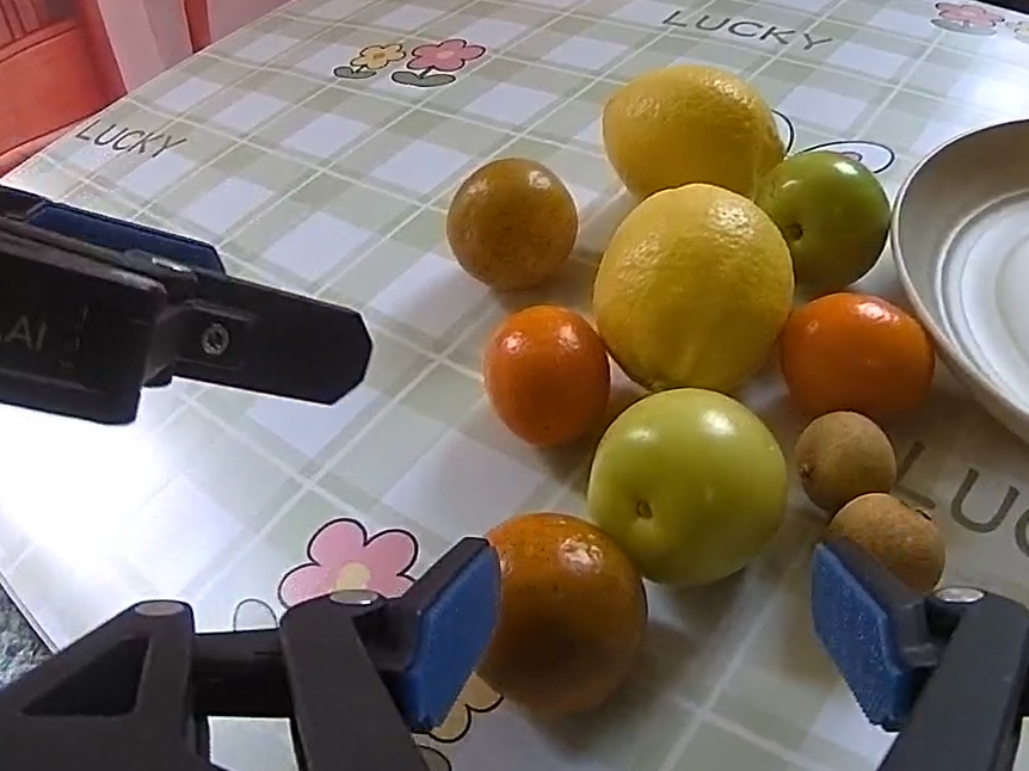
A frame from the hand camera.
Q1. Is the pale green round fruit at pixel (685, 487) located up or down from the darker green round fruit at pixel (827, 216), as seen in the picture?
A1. down

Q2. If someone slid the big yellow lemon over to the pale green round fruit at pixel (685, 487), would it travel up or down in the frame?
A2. down

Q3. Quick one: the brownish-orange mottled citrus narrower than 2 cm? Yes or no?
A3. no

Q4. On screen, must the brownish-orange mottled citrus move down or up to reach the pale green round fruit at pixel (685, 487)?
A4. down

